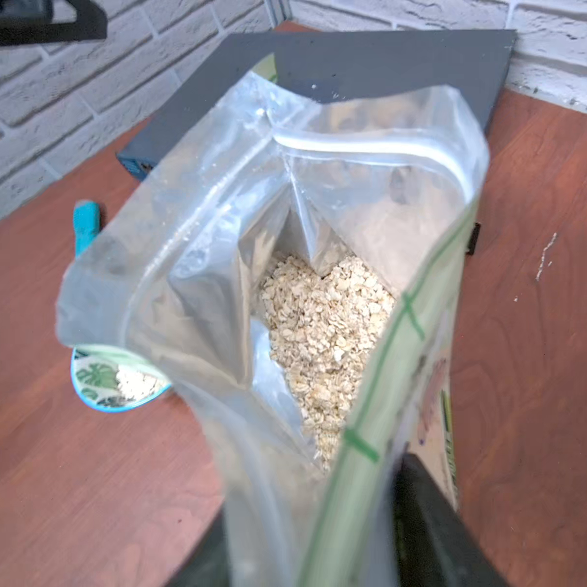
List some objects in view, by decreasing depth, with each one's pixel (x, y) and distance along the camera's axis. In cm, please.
1. dark gray flat box: [322, 67]; 45.1 cm
2. blue scoop: [93, 375]; 27.1 cm

